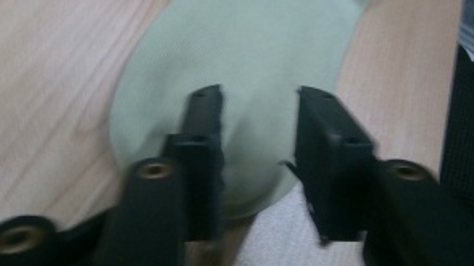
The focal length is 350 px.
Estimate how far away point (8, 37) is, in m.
0.122
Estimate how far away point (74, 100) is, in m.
0.117
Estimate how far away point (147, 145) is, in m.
0.100
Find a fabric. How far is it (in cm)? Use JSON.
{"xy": [249, 34], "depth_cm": 14.4}
